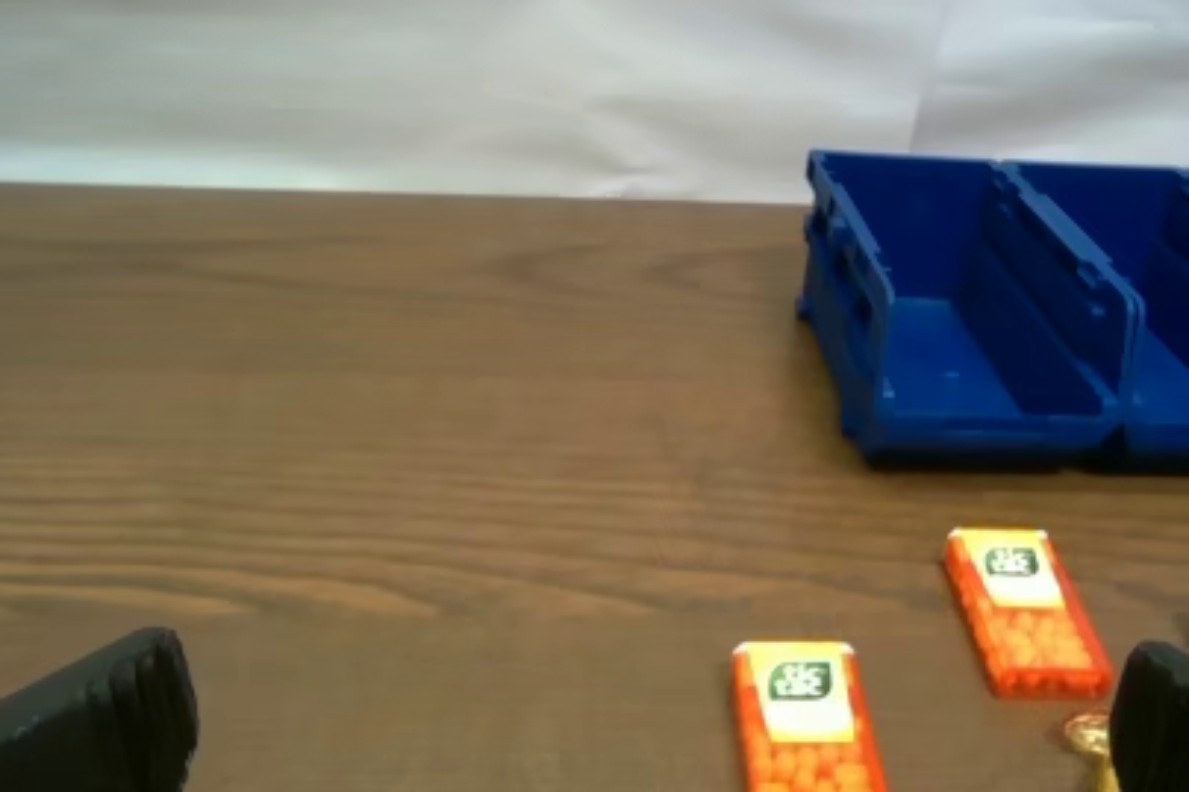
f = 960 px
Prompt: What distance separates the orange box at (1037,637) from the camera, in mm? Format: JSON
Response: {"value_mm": 311}

